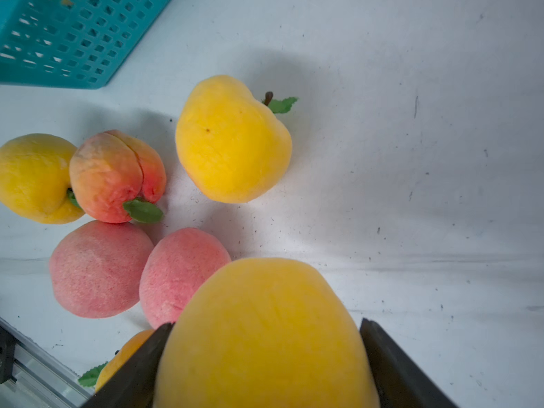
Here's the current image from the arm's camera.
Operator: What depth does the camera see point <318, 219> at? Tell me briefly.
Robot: 7.4 inches or so.
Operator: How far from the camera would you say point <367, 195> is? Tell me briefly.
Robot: It's roughly 6.9 inches from the lens.
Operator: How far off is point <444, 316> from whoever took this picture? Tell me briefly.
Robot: Around 6.7 inches.
